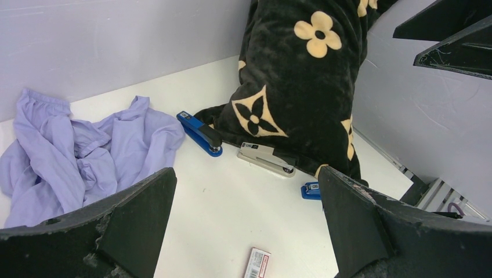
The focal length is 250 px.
The grey stapler is at a depth of 0.613m.
The lilac cloth sits 0.464m from the camera.
Lengthwise, the grey stapler comes in at around 0.139m.
